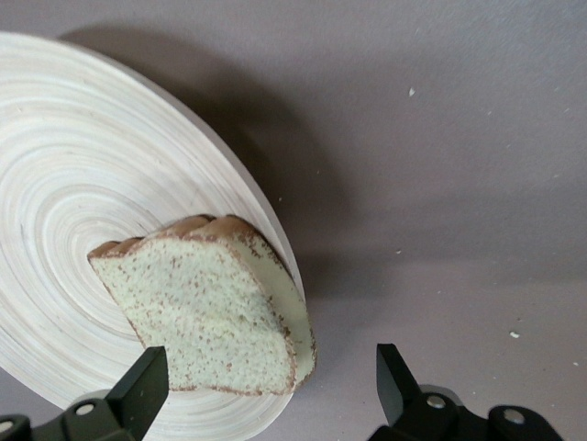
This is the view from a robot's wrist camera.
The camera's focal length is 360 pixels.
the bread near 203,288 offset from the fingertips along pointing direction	1.7 centimetres
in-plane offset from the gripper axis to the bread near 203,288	Left: 3.5 centimetres, then up: 2.5 centimetres
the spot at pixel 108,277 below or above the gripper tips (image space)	Above
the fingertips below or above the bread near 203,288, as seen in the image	Below
